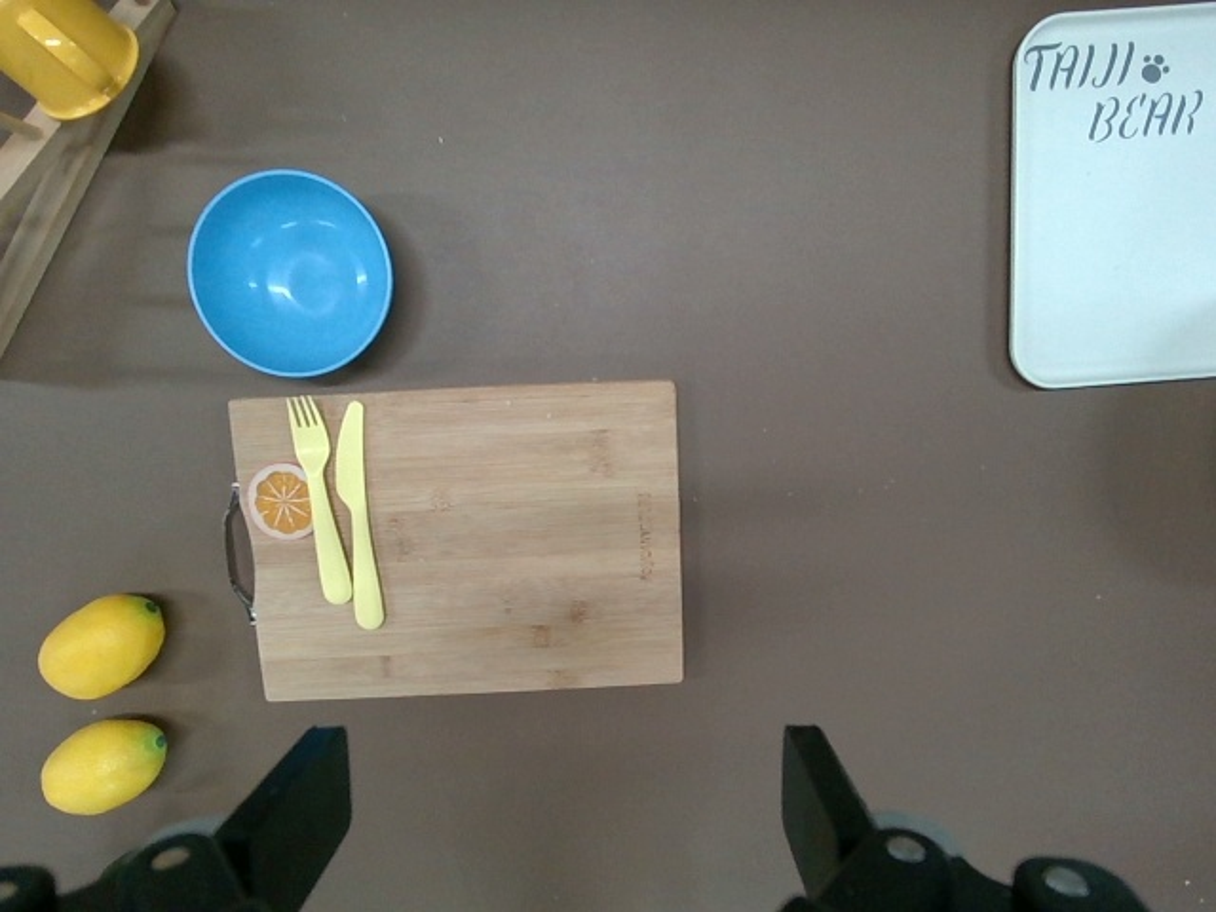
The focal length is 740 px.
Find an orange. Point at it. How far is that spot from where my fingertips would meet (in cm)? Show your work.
Where the fingertips would meet: pixel (567, 742), depth ≈ 16.4 cm
Orange: pixel (280, 508), depth ≈ 54.7 cm
Forward = object depth − fingertip depth = 54.7 − 16.4 = 38.3 cm
Right of the fingertips ≈ -23.8 cm
Down from the fingertips ≈ -2.9 cm
Straight-line distance = √(forward² + right² + down²) = √(38.3² + (-23.8)² + (-2.9)²) = 45.2 cm
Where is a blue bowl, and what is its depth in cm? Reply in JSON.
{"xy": [289, 270], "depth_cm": 52.4}
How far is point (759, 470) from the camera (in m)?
0.571
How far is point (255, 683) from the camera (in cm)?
58.3
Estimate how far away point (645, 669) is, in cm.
57.7
